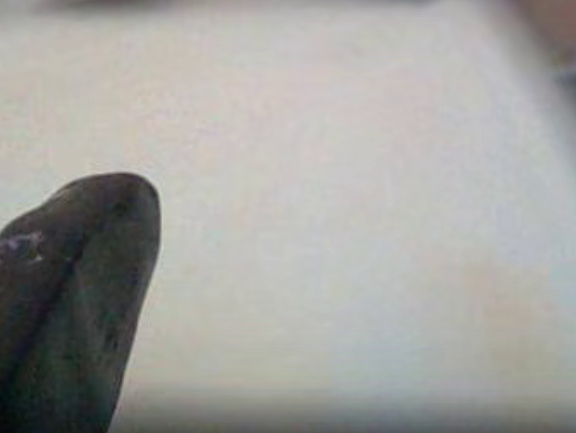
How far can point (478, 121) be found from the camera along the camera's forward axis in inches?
8.67

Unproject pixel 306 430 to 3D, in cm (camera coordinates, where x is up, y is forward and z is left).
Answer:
(-3.7, 12.4, -0.4)

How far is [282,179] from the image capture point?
0.625 feet

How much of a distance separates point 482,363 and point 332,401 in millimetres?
29

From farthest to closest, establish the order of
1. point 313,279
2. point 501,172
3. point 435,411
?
point 501,172, point 313,279, point 435,411

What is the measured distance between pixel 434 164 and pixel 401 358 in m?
0.079

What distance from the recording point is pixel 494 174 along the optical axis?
193 millimetres

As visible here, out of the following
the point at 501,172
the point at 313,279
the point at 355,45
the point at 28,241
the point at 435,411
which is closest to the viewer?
the point at 28,241

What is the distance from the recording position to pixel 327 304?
146 millimetres

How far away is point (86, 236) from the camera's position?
7.7cm

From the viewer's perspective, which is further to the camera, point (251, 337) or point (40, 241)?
point (251, 337)

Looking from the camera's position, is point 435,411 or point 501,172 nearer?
point 435,411

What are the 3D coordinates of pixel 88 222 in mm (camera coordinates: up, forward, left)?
(-1, 79, 22)

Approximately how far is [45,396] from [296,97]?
17.8 centimetres

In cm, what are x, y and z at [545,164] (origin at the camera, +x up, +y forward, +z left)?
(1.5, 20.0, -7.6)

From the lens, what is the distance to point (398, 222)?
0.172 metres

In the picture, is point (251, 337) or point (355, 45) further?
point (355, 45)

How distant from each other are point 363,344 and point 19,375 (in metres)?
0.084

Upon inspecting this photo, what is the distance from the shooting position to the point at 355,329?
140 mm

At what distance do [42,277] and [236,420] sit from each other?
6.3 cm

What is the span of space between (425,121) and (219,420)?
5.09 inches

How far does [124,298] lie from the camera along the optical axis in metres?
0.089

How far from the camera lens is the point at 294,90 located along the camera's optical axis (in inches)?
9.43
